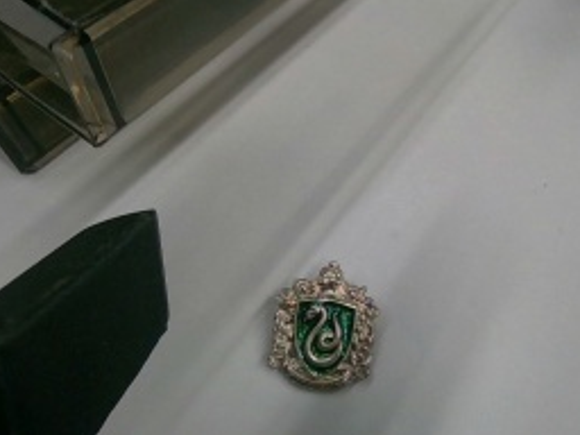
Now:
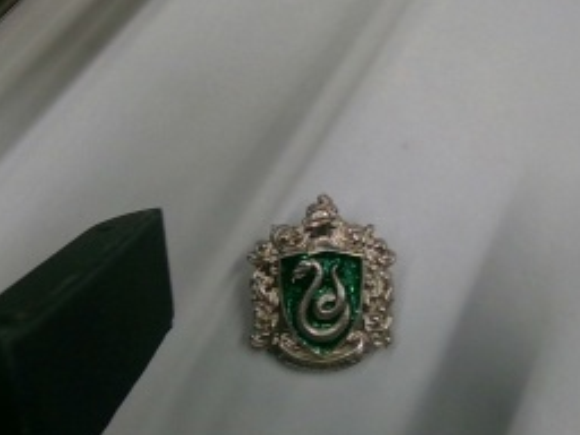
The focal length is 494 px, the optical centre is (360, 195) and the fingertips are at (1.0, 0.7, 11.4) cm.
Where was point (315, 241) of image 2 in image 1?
[324, 293]
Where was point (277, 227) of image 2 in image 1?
[298, 280]
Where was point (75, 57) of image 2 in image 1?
[165, 143]
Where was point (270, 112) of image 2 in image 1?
[301, 198]
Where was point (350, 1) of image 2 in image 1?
[367, 125]
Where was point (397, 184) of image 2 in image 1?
[387, 261]
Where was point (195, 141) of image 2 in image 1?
[245, 212]
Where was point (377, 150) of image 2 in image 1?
[375, 235]
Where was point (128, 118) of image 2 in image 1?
[197, 191]
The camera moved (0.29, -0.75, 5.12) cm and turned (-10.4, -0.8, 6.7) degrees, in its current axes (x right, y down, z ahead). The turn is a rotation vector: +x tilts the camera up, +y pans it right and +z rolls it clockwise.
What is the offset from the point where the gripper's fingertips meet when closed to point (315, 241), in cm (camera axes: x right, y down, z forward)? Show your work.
Match in image 1: (324, 293)
Lens distortion: small
Corrected for the turn = (324, 293) rotated by (10.4, 0.8, -6.7) degrees = (338, 205)
Shift in y = 205 - 241 = -36 px
Pixels from centre = 205 - 195 = 10 px
Depth = (focal length * move down - pixels from centre * move ahead) / shift = (494 * (-0.75) - 10 * 5.12) / (-36) = (-370.5 - 51.2) / (-36) = -421.7 / (-36) = 11.7 cm
Right of the camera = (x - centre x) * depth / focal length = (315 - 360) * 11.7 / 494 = -1.1 cm
Down from the camera = (y - centre y) * depth / focal length = (241 - 195) * 11.7 / 494 = 1.1 cm
Offset = (right, down, depth) - fingertips = (-1.1, 1.1, 11.7) - (1.0, 0.7, 11.4) = (-2.1, 0.4, 0.3) cm
Between the fingers? maybe
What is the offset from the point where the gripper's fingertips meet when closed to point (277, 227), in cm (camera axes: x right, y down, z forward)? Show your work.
Match in image 1: (298, 280)
Lens distortion: small
Corrected for the turn = (298, 280) rotated by (10.4, 0.8, -6.7) degrees = (311, 196)
Shift in x = 311 - 277 = 34 px
Pixels from centre = 311 - 360 = -49 px
Depth = (focal length * move right - pixels from centre * move ahead) / shift = (494 * 0.29 - (-49) * 5.12) / 34 = (143.26 - (-250.88)) / 34 = 394.14 / 34 = 11.6 cm
Right of the camera = (x - centre x) * depth / focal length = (277 - 360) * 11.6 / 494 = -1.9 cm
Down from the camera = (y - centre y) * depth / focal length = (227 - 195) * 11.6 / 494 = 0.8 cm
Offset = (right, down, depth) - fingertips = (-1.9, 0.8, 11.6) - (1.0, 0.7, 11.4) = (-2.9, 0.1, 0.2) cm
Between the fingers? maybe
